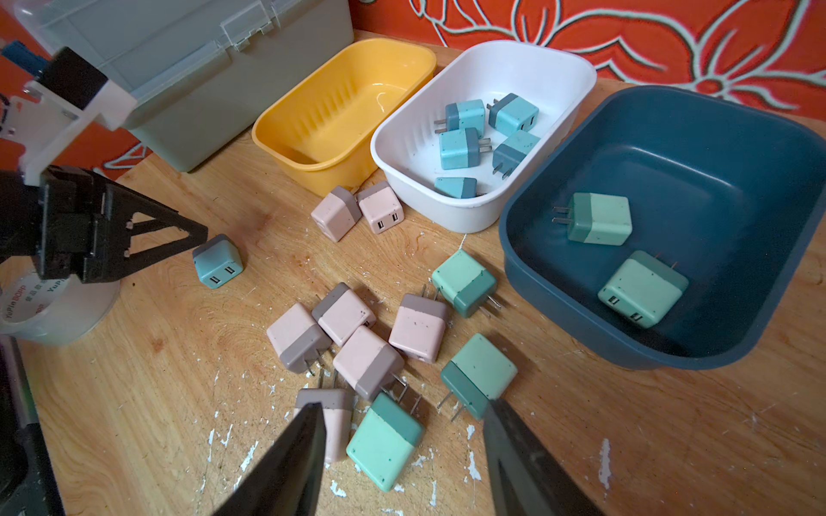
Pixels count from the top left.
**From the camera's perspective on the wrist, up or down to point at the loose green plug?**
down

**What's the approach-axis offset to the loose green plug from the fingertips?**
6.4 cm

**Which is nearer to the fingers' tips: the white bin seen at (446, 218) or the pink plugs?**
the pink plugs

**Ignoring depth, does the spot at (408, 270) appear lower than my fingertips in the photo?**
no

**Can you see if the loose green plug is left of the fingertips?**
yes

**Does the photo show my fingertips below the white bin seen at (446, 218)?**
yes

